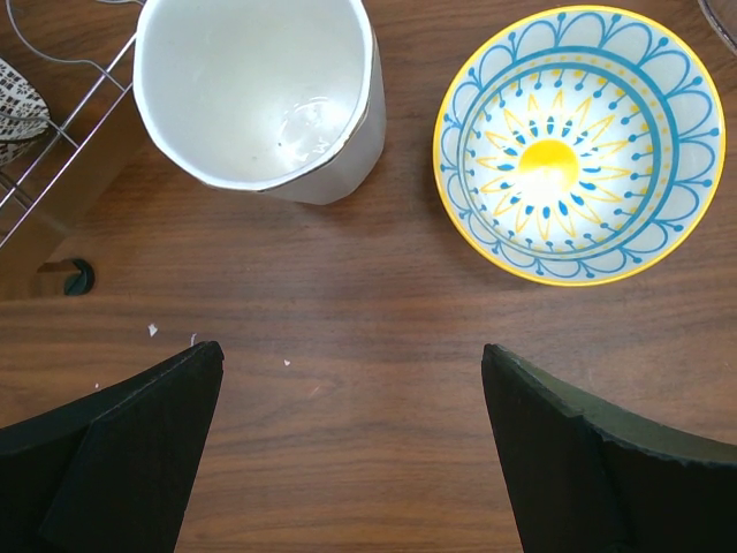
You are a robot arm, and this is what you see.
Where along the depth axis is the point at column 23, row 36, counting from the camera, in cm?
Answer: 27.4 cm
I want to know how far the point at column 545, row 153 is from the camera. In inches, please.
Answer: 9.3 in
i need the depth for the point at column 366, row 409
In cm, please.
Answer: 26.8 cm
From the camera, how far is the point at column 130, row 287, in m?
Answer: 0.280 m
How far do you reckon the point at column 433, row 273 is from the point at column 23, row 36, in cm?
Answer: 29.0 cm
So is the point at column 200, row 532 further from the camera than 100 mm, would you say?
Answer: yes
